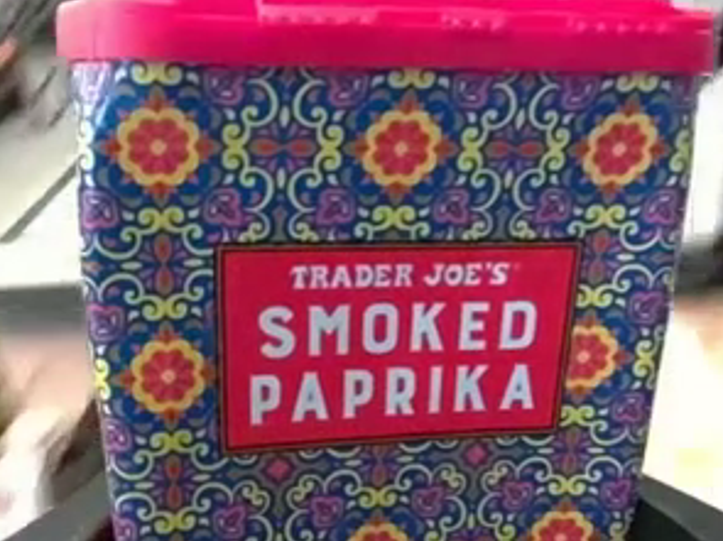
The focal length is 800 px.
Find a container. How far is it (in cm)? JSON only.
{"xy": [388, 150], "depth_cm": 7.2}
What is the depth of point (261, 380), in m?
0.08
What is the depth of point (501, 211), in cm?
7.6
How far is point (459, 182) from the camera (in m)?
0.07
